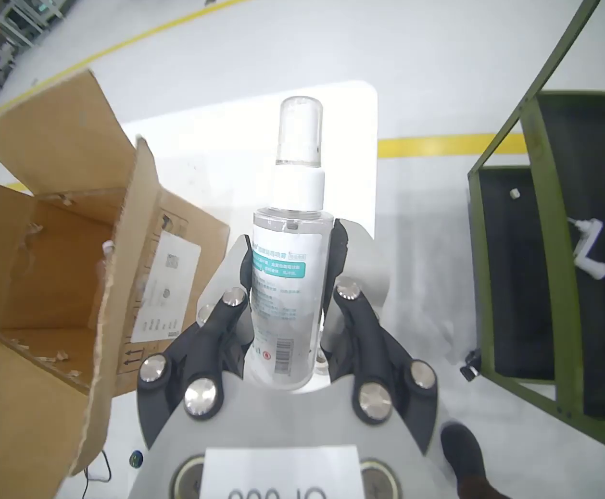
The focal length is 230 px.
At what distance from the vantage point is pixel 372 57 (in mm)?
1132

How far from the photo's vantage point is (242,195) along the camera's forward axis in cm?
41.1

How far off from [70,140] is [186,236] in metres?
0.17

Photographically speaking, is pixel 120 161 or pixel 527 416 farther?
pixel 527 416

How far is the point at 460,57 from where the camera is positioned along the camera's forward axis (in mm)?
1014

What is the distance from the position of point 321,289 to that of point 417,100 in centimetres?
126.3

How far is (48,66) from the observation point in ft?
7.10

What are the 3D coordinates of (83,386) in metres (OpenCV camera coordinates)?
(-0.233, 0.147, 0.222)

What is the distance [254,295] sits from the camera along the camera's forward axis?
0.362ft

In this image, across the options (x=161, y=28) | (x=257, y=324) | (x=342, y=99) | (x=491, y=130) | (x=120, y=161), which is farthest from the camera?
(x=161, y=28)

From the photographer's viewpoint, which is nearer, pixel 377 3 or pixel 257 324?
pixel 257 324

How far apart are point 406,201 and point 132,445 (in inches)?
64.72

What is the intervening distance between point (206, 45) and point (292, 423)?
2.15 metres

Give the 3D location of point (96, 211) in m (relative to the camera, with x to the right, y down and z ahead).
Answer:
(-0.376, -0.067, 0.387)

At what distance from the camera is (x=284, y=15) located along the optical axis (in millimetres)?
1352

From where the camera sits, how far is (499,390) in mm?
741

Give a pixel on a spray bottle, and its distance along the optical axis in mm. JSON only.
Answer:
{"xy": [283, 293], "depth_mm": 101}

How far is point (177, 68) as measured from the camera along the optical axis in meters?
1.50
